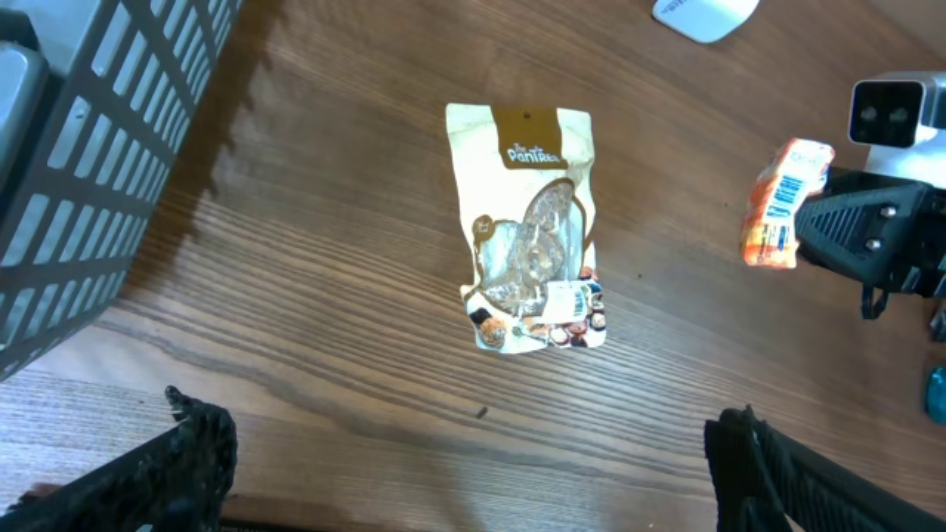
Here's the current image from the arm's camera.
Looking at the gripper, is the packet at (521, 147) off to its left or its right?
right
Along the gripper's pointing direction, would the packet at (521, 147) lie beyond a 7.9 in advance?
Yes
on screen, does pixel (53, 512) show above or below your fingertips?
Below
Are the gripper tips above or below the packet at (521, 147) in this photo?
Below
